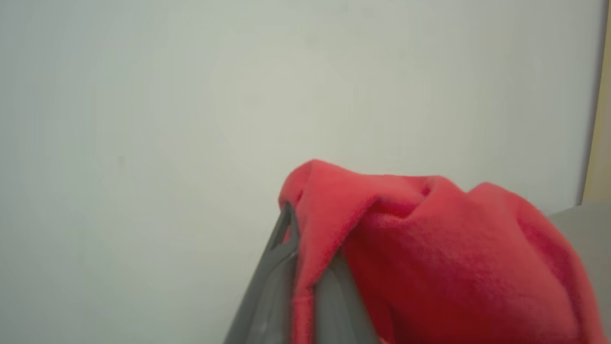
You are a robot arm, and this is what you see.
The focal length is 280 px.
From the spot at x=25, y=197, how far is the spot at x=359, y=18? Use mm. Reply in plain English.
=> The distance of the spot at x=25, y=197 from the spot at x=359, y=18 is about 650 millimetres.
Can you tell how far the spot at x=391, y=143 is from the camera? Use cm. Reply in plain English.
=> Measured from the camera, the spot at x=391, y=143 is 61.6 centimetres away.
